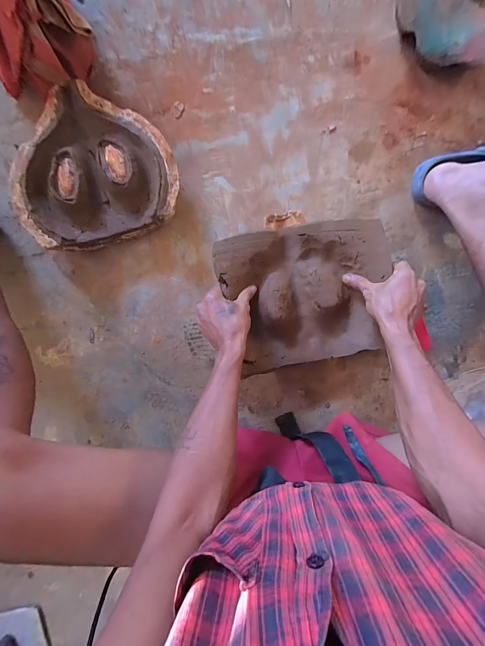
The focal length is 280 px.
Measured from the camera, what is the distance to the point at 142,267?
1.774 feet

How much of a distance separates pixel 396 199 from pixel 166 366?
559mm

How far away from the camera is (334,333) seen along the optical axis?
0.51m

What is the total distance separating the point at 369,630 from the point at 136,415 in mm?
498

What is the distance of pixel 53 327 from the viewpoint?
54.5cm

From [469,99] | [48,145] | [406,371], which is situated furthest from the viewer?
[469,99]

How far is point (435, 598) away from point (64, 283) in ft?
2.09

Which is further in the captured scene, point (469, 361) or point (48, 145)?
point (469, 361)

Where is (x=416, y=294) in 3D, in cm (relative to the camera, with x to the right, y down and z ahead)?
(26.5, -4.3, 42.2)

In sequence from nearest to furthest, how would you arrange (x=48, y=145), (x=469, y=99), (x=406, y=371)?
1. (x=406, y=371)
2. (x=48, y=145)
3. (x=469, y=99)

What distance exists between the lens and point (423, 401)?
1.126 ft

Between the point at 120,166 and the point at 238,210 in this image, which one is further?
the point at 238,210

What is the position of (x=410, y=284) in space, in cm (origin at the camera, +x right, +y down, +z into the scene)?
(25.5, -5.9, 42.1)

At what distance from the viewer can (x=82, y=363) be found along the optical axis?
1.817 feet

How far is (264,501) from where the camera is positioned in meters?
0.29

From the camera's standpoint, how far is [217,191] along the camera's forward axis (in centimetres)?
53.3

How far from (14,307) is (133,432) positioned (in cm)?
33.1

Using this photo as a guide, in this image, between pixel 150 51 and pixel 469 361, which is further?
pixel 469 361

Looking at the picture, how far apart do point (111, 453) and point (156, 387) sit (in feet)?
0.70

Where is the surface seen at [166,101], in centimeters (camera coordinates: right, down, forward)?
(-14.2, -41.4, 51.8)

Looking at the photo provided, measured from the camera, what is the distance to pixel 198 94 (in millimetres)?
516

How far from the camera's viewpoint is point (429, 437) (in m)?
0.33

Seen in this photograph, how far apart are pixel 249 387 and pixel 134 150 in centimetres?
47.6
